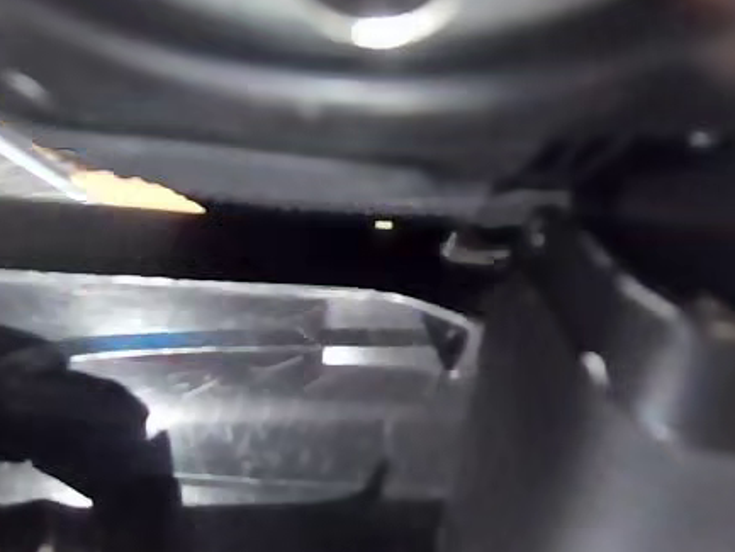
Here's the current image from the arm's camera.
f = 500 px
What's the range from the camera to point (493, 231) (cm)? About 7.1 centimetres.
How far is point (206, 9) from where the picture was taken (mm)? About 47 millimetres from the camera.
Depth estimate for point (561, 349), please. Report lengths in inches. Approximately 1.9 inches.
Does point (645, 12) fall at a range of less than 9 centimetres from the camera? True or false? True
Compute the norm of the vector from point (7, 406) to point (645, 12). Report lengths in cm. I get 13.4 centimetres.
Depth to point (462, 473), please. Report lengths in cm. Roughly 6.4 centimetres from the viewpoint.
